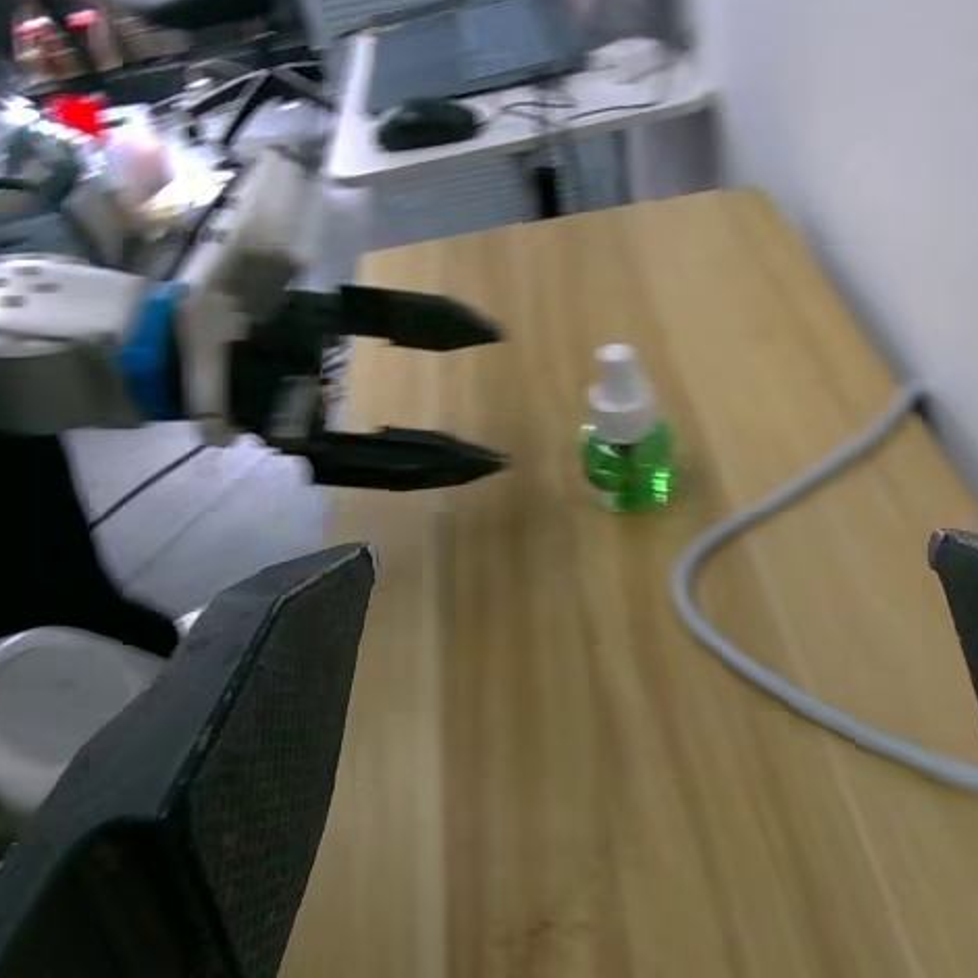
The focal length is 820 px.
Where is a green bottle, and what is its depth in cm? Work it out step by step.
Position in the image: (627, 438)
Edge pixels: (627, 346), (627, 512)
Size in the image = 512 − 346 = 166 px
Real size ≈ 7.3 cm
Distance from the camera = focal length × real size ÷ size in the image = 820 × 7.3 ÷ 166 = 36.1 cm
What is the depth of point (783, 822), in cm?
26.0
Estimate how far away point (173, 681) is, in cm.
6.9
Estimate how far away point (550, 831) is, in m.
0.266
